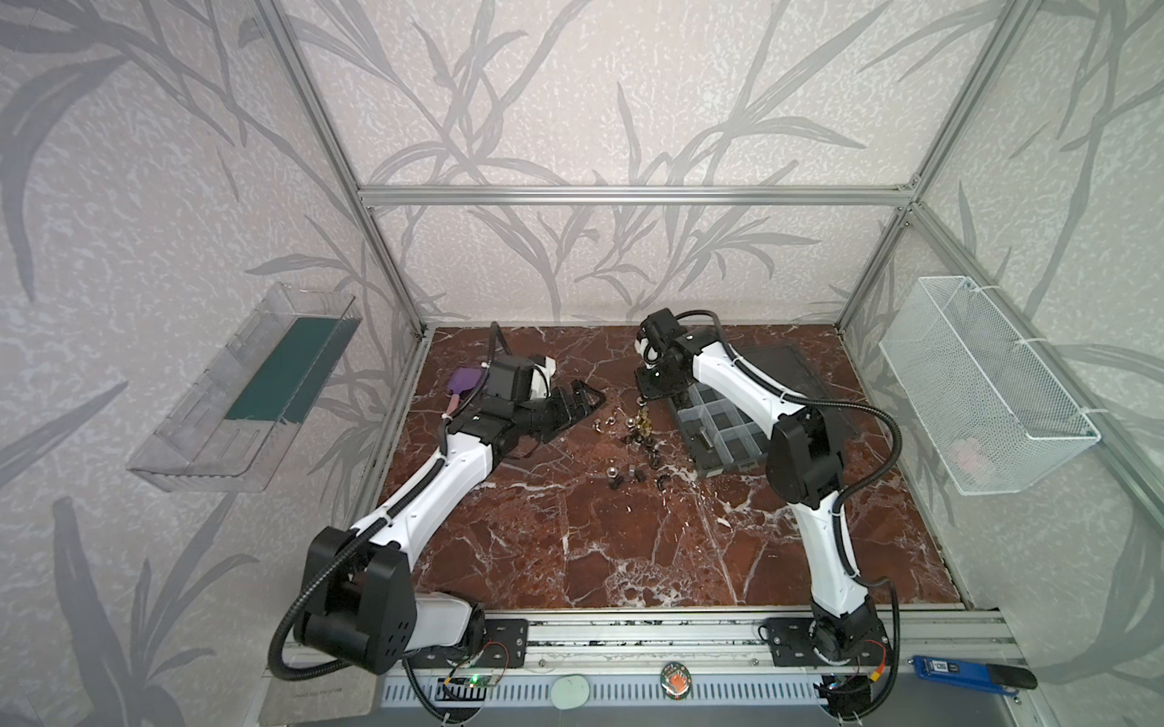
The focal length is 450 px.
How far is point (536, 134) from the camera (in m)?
0.892
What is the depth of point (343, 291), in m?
0.955
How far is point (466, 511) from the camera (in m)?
0.908
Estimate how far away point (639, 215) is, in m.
1.036
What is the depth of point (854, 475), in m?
0.958
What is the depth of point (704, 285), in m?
1.196
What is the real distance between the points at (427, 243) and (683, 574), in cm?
93.2
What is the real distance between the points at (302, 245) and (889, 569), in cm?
125.3
